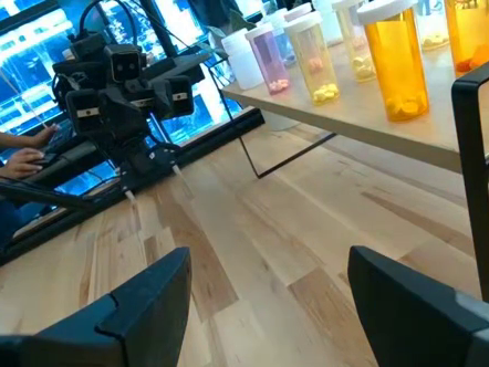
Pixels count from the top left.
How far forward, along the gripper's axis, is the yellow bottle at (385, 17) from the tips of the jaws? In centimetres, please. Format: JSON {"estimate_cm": 9.2}
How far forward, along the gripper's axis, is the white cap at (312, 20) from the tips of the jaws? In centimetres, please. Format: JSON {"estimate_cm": 18.2}
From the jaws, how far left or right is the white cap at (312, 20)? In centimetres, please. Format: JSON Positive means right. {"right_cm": 3.9}
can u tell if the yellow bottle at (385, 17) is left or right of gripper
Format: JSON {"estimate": "right"}
